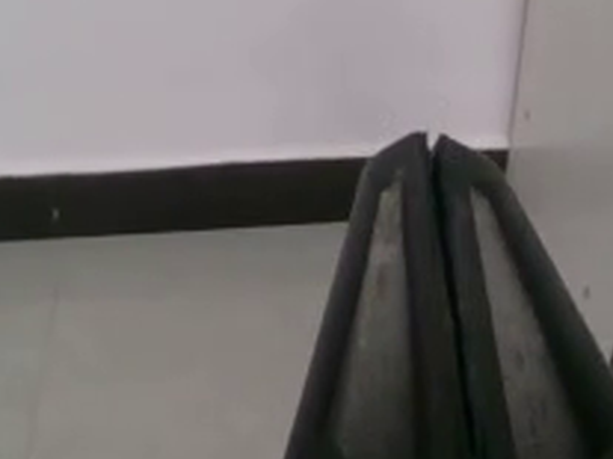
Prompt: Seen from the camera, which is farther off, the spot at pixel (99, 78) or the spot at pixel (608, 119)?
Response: the spot at pixel (99, 78)

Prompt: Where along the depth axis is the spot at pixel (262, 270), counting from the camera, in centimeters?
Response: 70.0cm

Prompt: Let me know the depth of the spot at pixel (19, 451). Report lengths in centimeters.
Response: 62.0cm

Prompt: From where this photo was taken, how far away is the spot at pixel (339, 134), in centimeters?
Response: 67.5cm

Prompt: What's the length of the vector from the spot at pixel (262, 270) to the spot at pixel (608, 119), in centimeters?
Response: 29.9cm

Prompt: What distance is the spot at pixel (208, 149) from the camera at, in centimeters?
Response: 67.8cm

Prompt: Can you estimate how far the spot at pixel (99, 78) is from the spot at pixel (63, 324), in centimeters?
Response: 17.4cm

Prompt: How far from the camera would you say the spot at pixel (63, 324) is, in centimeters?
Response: 67.8cm

